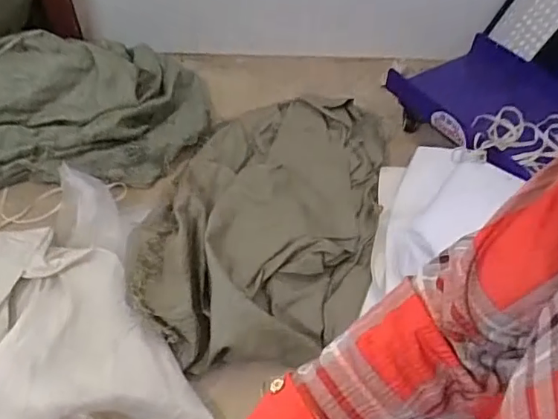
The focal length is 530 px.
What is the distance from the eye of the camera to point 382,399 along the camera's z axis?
33.4cm

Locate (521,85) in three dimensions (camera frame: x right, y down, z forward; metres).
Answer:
(0.564, -0.285, 1.264)

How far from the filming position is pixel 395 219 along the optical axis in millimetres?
1058

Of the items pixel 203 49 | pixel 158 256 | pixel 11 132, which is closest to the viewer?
pixel 158 256

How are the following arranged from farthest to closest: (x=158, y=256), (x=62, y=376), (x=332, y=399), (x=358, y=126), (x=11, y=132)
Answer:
1. (x=358, y=126)
2. (x=11, y=132)
3. (x=158, y=256)
4. (x=62, y=376)
5. (x=332, y=399)

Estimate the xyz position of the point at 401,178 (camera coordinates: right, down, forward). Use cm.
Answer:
(25.5, -6.2, 111.7)

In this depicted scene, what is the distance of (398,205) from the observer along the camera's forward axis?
3.503 ft

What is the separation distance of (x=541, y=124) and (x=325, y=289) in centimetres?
65.6

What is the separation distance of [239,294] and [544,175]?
56.9 cm

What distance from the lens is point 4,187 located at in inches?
42.66

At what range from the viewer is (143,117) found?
114.3cm

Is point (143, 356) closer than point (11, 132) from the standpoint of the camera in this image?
Yes

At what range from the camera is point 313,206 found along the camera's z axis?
3.528 feet

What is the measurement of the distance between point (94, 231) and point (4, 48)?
44.0 centimetres

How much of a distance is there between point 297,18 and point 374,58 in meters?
0.36

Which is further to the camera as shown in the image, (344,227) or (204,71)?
(204,71)

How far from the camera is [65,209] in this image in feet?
3.31

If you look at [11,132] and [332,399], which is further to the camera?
[11,132]

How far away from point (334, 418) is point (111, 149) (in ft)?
2.98

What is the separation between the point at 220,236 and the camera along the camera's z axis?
0.96 meters

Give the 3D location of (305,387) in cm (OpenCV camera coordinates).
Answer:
(1.7, 11.7, 34.2)

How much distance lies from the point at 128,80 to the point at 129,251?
42.2 cm

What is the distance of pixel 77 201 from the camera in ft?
3.19
